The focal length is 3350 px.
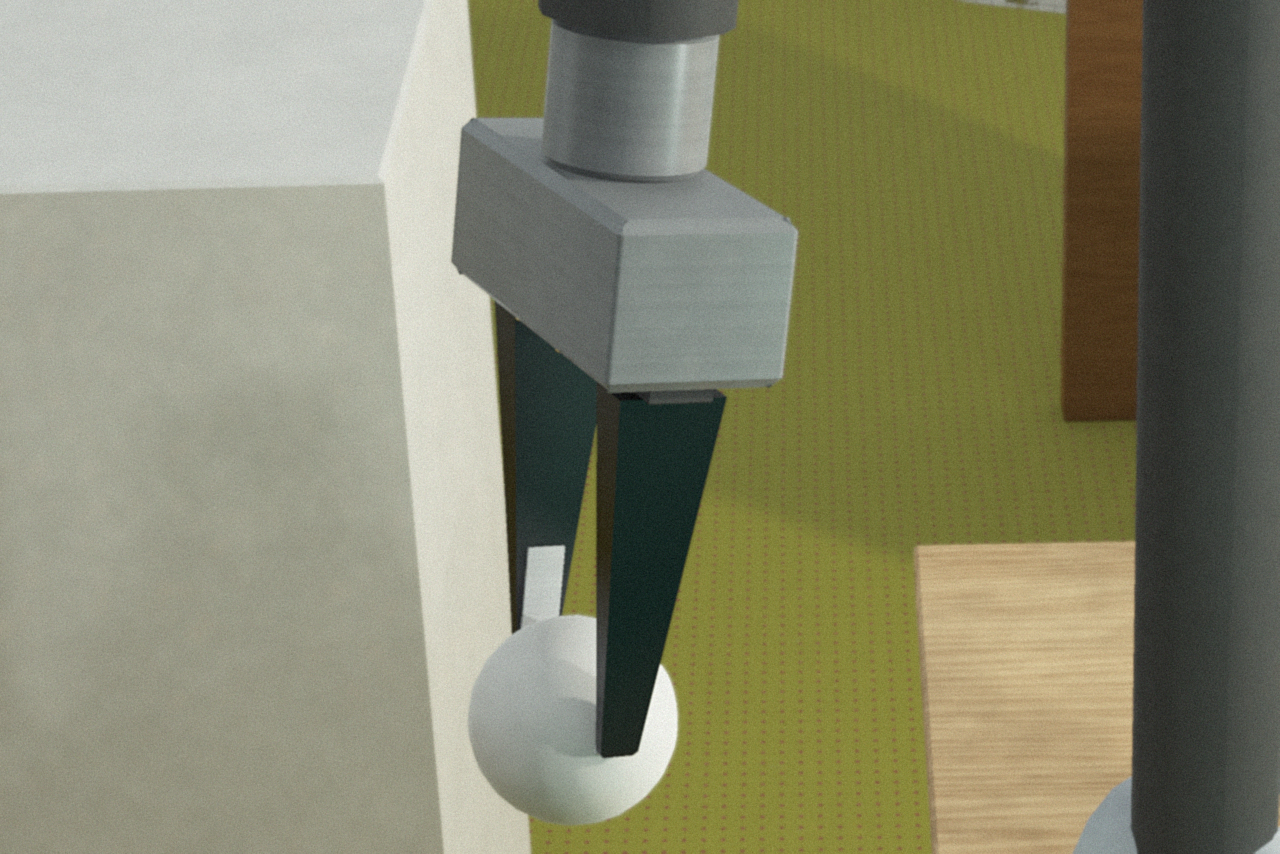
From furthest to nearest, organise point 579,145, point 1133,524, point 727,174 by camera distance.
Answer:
point 727,174, point 1133,524, point 579,145

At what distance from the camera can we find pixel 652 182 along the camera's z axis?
99.3 centimetres

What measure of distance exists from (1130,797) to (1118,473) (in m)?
2.09

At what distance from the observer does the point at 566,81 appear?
0.99m

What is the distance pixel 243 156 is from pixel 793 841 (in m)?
1.08

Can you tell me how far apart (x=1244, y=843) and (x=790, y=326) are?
246.8cm

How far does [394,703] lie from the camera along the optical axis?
7.138 ft

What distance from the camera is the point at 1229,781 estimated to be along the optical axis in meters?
1.32

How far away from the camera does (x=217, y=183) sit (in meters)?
2.01

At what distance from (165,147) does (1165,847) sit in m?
0.94

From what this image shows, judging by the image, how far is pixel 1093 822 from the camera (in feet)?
4.53

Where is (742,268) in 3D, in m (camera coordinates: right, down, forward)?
(0.030, -0.046, 0.964)

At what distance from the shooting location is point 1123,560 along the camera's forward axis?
1825mm

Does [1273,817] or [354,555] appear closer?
[1273,817]

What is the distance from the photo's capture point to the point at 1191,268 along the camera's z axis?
122.0 cm

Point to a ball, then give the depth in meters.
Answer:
(557, 727), 1.034 meters

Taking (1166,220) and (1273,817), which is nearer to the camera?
(1166,220)

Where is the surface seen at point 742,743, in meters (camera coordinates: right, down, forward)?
(0.093, 0.287, 3.040)
